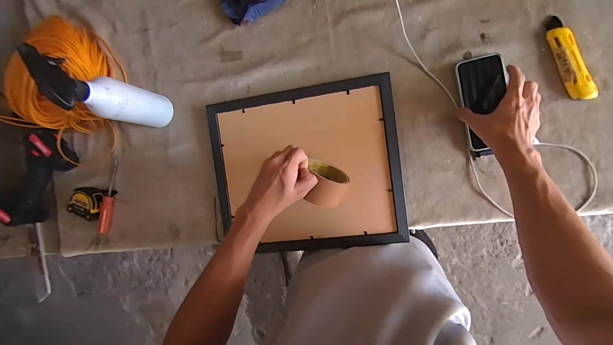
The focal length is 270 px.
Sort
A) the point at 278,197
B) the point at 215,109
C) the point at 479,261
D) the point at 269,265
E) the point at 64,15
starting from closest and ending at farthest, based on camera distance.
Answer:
the point at 278,197
the point at 215,109
the point at 64,15
the point at 479,261
the point at 269,265

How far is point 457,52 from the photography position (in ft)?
1.576

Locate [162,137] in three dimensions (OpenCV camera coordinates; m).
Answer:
(-0.314, -0.076, 0.587)

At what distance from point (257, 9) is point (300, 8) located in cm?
8.3

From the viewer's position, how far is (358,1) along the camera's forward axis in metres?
0.504

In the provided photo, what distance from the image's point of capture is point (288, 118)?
0.526 m

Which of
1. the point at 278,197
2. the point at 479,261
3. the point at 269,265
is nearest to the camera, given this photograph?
the point at 278,197

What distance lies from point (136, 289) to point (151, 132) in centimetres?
147.6

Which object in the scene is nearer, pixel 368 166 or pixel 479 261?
pixel 368 166

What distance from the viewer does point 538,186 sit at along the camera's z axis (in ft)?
1.149

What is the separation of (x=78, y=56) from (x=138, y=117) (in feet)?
0.653

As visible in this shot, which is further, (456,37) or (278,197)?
(456,37)

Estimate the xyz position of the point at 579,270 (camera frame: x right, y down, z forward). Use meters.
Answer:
(0.290, 0.104, 0.286)

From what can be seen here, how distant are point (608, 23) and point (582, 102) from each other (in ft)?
0.433

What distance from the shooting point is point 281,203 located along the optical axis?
0.391m

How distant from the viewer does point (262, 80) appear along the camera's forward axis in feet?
1.773

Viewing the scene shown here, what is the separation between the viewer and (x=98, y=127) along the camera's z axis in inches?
24.11

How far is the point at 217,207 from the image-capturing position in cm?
57.6

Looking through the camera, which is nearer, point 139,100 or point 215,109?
point 139,100

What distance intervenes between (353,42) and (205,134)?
1.136 feet

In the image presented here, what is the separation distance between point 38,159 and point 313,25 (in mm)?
679

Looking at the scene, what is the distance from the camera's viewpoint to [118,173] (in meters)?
0.626

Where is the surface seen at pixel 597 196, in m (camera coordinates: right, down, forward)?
(0.497, 0.042, 0.460)
